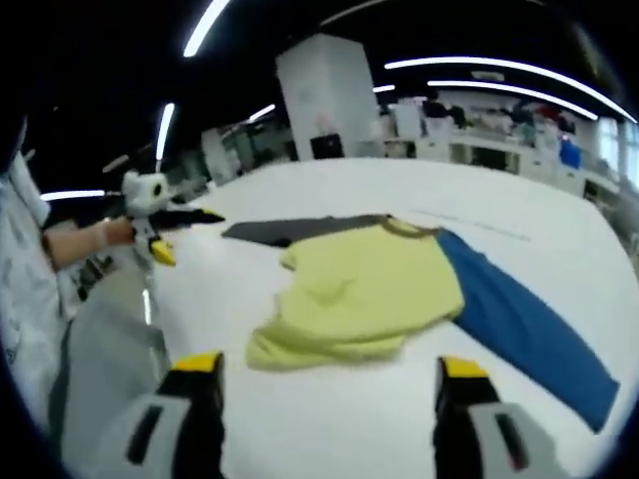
Between the point at (306,155) and the point at (318,398), what's closest to the camera? -> the point at (318,398)
Between the point at (252,238) and the point at (271,150), what's closest to the camera? -> the point at (252,238)
Between the point at (454,256) and the point at (194,166), what's closest to the camera? -> the point at (454,256)
How far does the point at (485,358) lie from the point of view of this shot? -> approx. 6.0 in
Please determine how far apart the point at (252,238) and the point at (271,150) are. -> approx. 202.5 in
How far is the point at (318,398) away from the point at (306,155)? -> approx. 129.2 in
